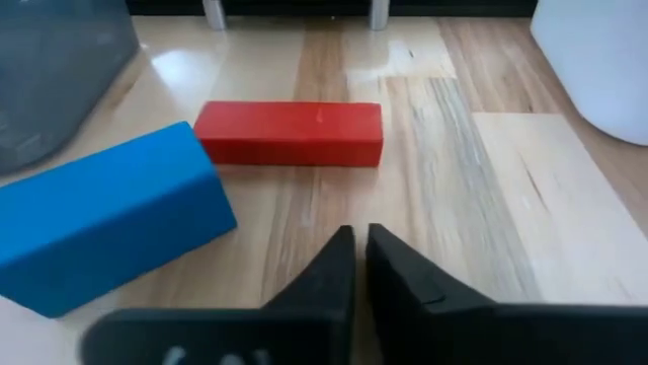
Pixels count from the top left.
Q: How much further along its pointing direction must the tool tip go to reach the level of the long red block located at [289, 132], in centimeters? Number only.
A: 2.9
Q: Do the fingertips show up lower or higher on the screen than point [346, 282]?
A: Higher.
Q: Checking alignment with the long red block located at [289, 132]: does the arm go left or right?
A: left
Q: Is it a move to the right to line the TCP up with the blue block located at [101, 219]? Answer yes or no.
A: No.
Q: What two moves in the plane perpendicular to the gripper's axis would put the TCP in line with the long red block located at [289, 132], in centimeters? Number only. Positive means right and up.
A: (-2.6, 3.0)
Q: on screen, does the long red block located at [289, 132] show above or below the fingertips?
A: Above.
